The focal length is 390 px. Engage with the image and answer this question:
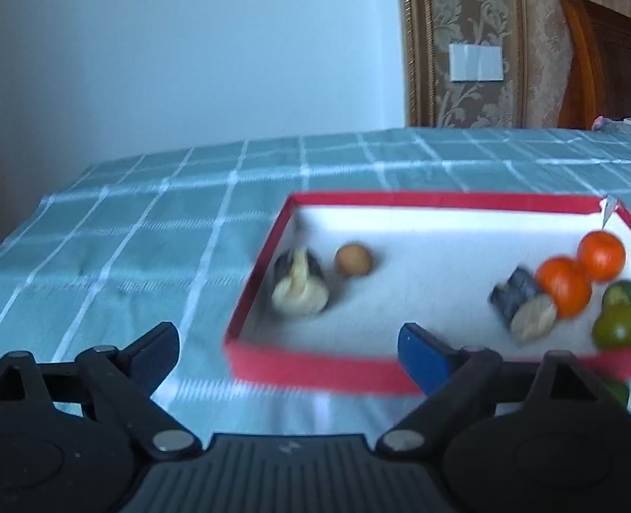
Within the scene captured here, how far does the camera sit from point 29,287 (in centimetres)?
29.6

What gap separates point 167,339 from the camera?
12.3 centimetres

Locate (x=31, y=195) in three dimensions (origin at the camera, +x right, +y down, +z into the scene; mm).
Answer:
(-635, -129, 707)

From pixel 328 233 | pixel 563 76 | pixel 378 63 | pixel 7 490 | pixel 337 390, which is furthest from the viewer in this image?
pixel 563 76

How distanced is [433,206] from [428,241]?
0.111 ft

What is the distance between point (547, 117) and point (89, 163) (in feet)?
4.25

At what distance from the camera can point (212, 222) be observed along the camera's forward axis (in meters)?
0.39

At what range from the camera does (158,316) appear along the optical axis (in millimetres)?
266

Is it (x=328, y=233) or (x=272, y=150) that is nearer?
(x=328, y=233)

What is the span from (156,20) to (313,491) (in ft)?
2.74

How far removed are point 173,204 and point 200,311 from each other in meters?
0.20

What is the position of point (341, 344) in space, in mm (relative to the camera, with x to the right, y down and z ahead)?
(16, 53, 234)

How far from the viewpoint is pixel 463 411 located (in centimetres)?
7.3

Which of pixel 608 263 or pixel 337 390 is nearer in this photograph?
pixel 337 390

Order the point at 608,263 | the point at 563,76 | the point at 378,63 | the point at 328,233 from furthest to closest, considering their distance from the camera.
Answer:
the point at 563,76 → the point at 378,63 → the point at 328,233 → the point at 608,263

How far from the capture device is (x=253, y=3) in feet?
2.23

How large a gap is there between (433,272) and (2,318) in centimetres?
36.1

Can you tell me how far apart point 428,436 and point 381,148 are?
524mm

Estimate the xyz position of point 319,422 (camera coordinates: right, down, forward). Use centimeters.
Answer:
(0.3, 8.6, 19.1)

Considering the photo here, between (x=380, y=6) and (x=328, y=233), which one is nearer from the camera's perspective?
(x=328, y=233)

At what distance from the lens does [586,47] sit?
33.11 inches

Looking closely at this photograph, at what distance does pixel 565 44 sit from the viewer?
944 millimetres

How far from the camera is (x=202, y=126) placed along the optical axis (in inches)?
30.59
